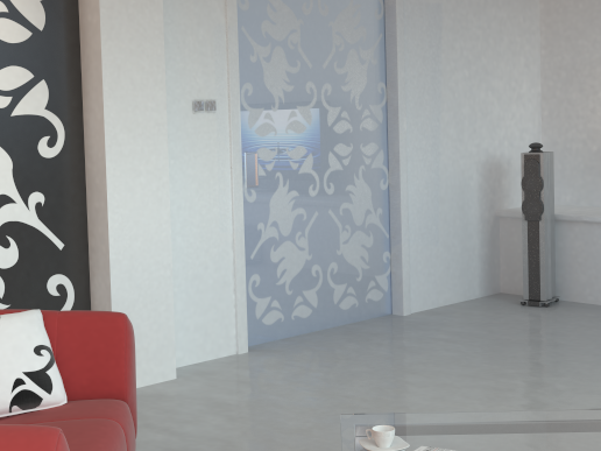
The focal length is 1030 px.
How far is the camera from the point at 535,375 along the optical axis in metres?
5.58

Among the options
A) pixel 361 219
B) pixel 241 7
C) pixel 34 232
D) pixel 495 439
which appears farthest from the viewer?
pixel 361 219

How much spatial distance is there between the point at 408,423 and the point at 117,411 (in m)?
1.05

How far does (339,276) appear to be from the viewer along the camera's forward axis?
7007mm

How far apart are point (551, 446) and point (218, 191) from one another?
3.08 metres

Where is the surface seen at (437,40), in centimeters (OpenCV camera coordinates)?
(99, -134, 744)

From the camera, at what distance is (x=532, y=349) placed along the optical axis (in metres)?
6.20

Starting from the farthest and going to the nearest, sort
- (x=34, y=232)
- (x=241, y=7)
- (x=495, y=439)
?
(x=241, y=7) → (x=34, y=232) → (x=495, y=439)

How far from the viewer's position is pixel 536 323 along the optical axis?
694 centimetres

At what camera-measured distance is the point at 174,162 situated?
5.89 meters

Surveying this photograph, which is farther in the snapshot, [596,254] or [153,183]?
[596,254]

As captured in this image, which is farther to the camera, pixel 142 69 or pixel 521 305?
pixel 521 305

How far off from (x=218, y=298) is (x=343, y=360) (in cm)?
82

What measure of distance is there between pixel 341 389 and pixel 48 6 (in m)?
2.50

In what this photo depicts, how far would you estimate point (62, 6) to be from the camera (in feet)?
17.5

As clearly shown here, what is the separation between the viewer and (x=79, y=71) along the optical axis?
543 cm

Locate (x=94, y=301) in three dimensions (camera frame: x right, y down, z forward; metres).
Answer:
(-1.10, 0.40, 5.53)

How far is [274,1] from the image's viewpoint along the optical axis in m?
6.46

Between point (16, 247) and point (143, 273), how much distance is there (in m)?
0.69

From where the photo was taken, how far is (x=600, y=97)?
8.00 metres

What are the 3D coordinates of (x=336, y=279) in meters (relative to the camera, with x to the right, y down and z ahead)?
(0.24, 0.36, 6.98)

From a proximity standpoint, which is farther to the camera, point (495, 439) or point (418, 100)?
point (418, 100)

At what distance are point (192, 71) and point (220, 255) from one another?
3.62ft
